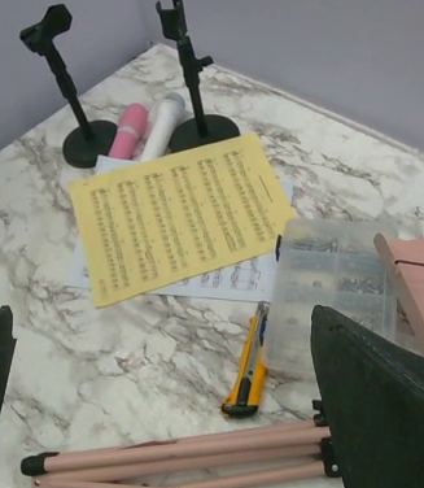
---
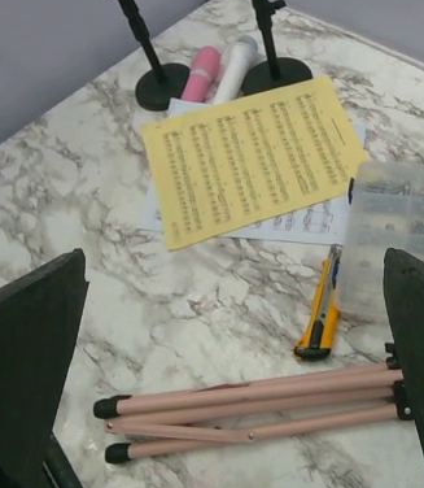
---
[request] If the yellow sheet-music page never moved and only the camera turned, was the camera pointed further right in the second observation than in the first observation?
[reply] no
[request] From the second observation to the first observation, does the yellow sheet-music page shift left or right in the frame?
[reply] left
